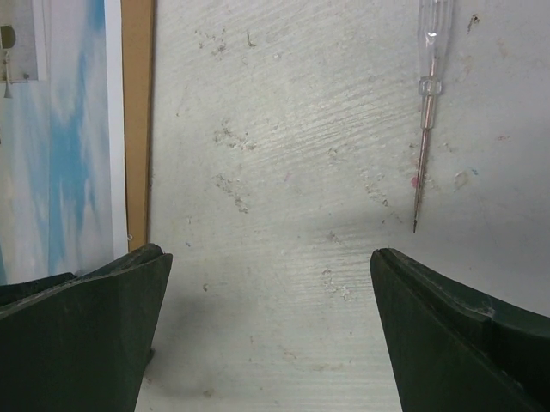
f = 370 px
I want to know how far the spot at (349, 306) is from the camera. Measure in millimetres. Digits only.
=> 208
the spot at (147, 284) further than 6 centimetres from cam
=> yes
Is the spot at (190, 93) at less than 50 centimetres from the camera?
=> yes
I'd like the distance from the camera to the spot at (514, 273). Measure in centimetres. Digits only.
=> 17.1
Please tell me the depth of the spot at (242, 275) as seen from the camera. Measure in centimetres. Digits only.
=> 23.5
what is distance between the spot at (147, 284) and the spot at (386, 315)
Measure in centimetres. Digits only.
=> 8.3
